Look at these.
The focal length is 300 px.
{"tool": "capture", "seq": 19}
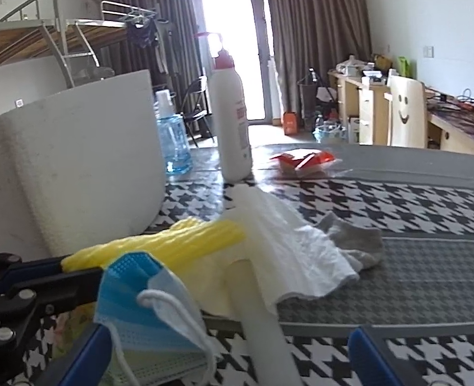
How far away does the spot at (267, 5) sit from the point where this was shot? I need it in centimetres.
324.5 cm
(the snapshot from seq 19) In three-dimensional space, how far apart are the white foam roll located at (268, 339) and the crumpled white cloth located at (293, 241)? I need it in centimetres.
8.1 cm
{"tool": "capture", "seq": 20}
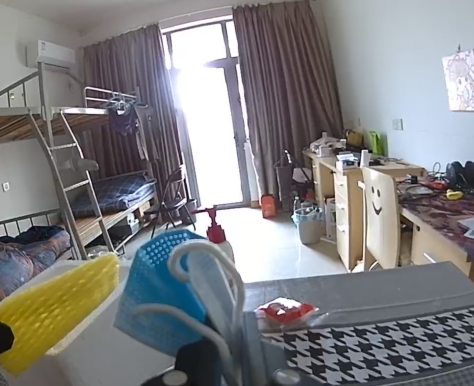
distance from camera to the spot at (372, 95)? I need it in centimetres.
247.6 cm
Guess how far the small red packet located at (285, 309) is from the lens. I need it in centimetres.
43.5 cm
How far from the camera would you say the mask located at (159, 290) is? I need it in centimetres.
9.9 cm
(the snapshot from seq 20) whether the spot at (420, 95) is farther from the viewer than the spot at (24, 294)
Yes
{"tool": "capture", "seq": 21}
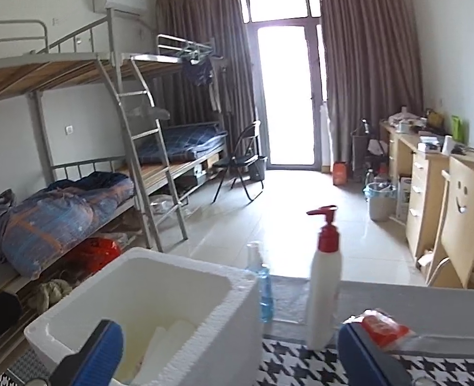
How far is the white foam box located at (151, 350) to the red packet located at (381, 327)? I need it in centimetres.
30.8 cm
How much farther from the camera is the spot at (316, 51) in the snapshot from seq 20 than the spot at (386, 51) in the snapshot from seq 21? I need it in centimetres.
49.9 cm
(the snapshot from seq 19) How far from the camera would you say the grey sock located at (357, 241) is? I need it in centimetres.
22.9 cm
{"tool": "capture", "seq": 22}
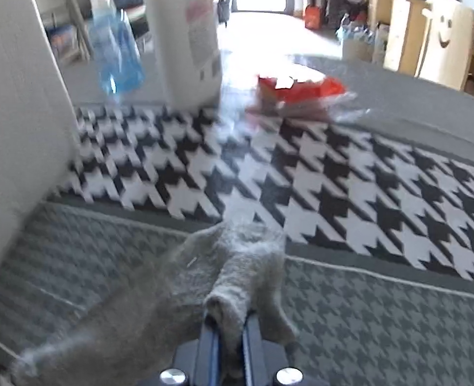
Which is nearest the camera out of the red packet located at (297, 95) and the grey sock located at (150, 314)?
The grey sock
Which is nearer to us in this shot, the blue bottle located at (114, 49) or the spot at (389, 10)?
The blue bottle located at (114, 49)
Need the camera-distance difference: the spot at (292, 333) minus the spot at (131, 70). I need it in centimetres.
-18.3 cm
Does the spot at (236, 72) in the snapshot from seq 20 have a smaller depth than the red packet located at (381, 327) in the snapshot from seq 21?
No
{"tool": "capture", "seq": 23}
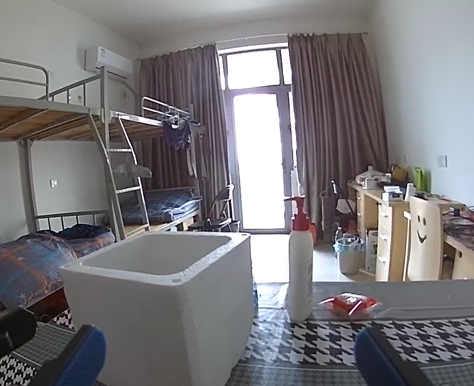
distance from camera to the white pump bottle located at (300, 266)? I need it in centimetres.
44.0 cm
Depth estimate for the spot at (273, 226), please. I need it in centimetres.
417.7 cm
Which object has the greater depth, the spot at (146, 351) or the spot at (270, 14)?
The spot at (270, 14)
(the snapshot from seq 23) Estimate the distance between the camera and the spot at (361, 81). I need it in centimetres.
355.7 cm
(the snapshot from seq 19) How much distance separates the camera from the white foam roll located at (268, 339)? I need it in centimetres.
16.0 cm
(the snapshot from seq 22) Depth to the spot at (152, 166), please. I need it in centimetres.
21.1 cm
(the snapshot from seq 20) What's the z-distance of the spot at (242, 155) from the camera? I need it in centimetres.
403.0 cm
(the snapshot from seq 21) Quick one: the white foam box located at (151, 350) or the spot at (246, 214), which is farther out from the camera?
The spot at (246, 214)
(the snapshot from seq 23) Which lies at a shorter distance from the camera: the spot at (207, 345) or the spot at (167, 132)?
The spot at (207, 345)
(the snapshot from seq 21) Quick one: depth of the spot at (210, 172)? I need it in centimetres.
360.8 cm
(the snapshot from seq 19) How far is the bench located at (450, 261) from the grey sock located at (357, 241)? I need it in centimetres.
9.3 cm
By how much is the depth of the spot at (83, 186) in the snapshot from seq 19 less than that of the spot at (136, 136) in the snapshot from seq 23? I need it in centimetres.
321.7 cm
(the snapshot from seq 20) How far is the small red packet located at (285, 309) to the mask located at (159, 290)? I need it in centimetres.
37.9 cm
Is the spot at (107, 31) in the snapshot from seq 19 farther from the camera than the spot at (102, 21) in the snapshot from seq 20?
No
